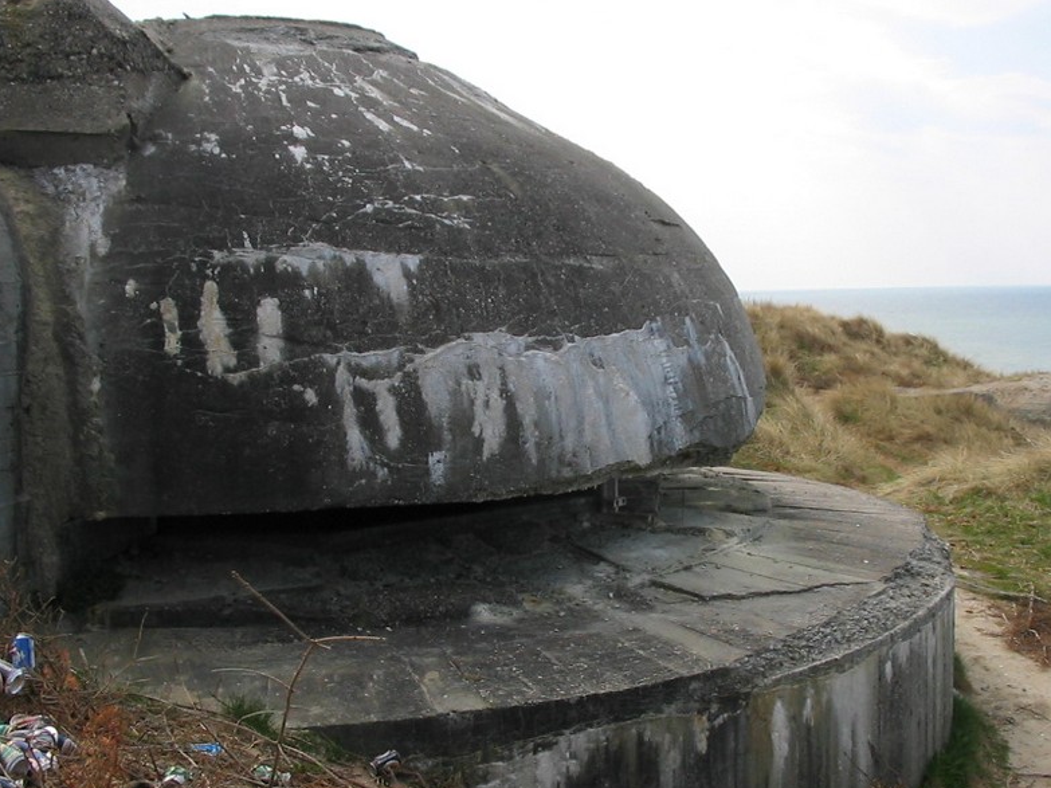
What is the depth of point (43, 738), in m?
2.086
